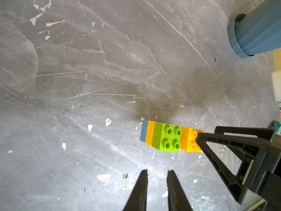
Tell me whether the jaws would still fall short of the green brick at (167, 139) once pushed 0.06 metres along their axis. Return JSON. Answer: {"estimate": true}
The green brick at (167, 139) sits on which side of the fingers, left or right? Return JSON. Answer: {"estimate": "right"}
